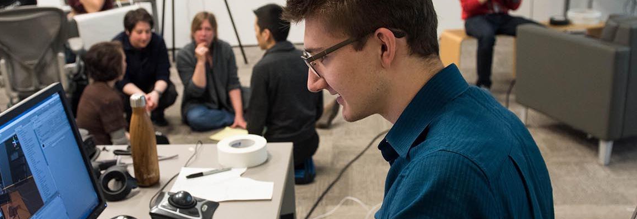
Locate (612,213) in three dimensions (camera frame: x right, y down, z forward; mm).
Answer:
(1250, 443, 2852)

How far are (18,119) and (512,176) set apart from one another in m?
0.89

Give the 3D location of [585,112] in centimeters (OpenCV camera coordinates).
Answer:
(139, 2, 347)

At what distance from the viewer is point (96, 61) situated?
3.03 m

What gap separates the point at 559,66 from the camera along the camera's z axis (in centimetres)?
360

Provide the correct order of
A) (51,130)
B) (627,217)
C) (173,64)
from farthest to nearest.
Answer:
(173,64) > (627,217) > (51,130)

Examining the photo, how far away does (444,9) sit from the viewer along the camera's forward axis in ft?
22.1

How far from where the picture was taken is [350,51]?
1.06 metres

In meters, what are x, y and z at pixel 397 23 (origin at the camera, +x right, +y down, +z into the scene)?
(0.12, -0.14, 1.03)

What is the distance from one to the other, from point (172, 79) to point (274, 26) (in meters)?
2.63

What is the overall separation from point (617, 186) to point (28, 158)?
2756 mm

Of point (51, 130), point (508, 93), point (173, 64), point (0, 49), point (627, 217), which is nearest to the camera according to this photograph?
point (51, 130)

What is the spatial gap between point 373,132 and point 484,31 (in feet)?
4.41

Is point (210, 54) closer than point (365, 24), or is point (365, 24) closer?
point (365, 24)

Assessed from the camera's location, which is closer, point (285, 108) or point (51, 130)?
point (51, 130)

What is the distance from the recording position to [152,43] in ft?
13.0

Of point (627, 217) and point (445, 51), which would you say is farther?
point (445, 51)

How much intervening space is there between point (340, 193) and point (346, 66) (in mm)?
2092

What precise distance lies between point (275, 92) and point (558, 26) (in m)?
2.84

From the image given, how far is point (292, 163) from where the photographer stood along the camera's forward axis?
195 centimetres

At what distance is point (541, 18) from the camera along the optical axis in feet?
21.9

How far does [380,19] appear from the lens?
103cm

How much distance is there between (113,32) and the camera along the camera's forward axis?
434 cm
